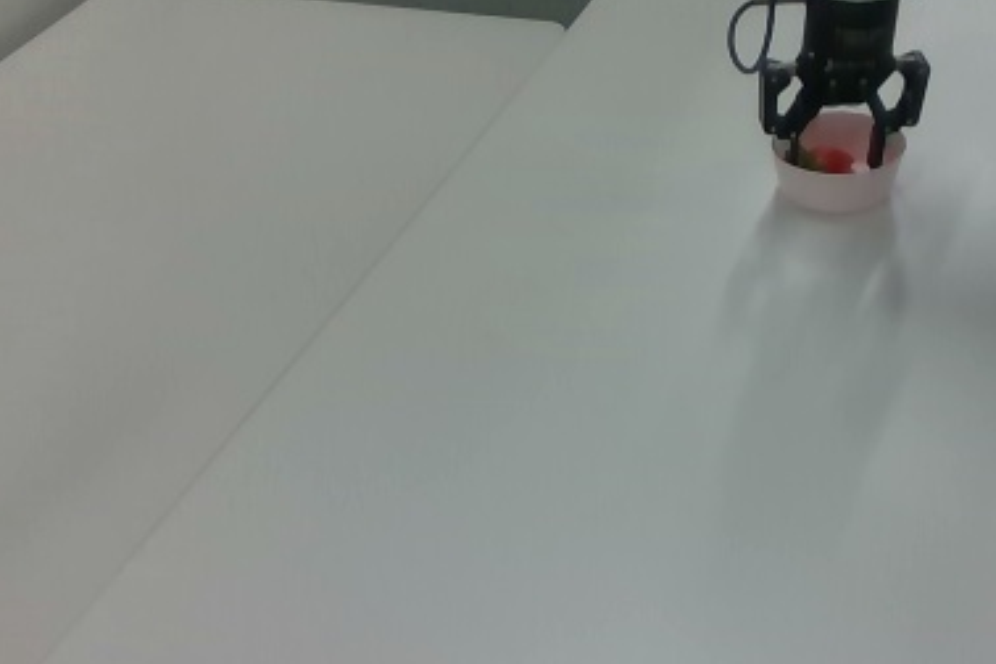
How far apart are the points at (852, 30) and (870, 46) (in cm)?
2.2
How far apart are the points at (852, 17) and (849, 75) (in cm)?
6.9
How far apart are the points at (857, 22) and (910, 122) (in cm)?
12.6
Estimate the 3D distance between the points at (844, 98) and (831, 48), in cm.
6.3
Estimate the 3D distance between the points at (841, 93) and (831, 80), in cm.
2.3
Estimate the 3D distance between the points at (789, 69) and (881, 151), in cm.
11.7
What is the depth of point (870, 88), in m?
1.34
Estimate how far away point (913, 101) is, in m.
1.36
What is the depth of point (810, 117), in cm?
136.1
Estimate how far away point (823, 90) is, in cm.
134.4
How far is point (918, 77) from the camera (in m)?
1.35
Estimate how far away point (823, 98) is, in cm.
135.0
